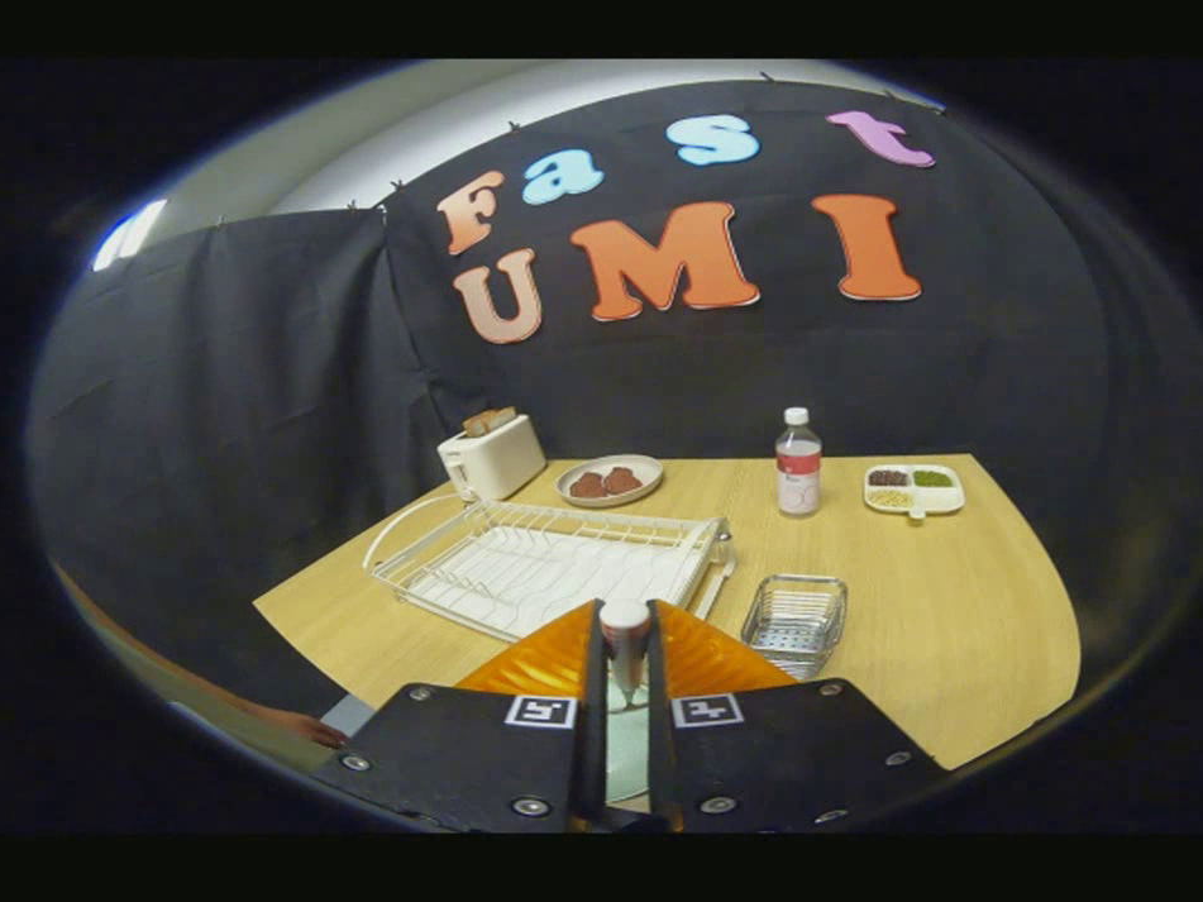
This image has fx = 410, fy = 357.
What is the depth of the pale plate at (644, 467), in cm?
77.0
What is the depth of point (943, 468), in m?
0.516
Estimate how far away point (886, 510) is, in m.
0.486
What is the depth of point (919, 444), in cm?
61.1
